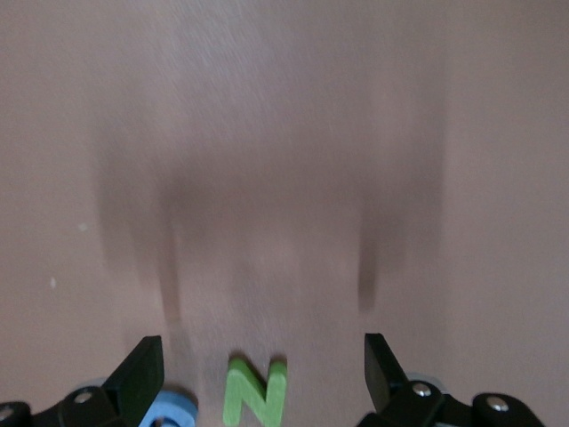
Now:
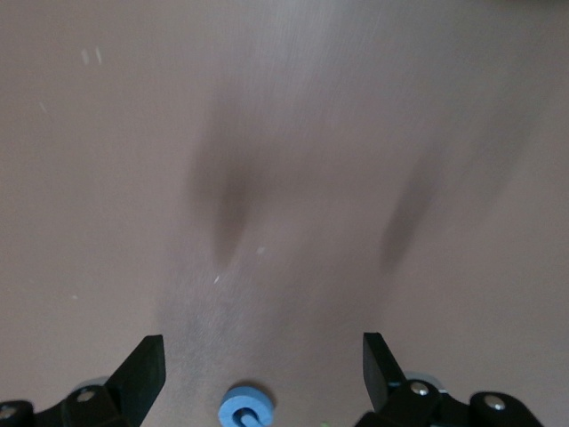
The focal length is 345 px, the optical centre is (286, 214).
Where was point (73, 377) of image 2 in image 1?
out of view
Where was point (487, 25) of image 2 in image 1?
out of view
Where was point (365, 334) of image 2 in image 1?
on the gripper
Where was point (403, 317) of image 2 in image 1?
[281, 231]
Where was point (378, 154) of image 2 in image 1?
[151, 52]
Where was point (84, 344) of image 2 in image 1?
out of view
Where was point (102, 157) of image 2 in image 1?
out of view
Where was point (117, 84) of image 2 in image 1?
out of view
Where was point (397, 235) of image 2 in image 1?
[223, 137]
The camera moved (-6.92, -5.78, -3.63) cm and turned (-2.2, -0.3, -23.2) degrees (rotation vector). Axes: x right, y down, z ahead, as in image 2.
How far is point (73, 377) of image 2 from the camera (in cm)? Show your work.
Match in image 1: out of view, so can't triangulate
Estimated depth ≈ 21.8 cm
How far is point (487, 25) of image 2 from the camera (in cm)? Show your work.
Match in image 1: out of view, so can't triangulate
Estimated depth ≈ 15.7 cm
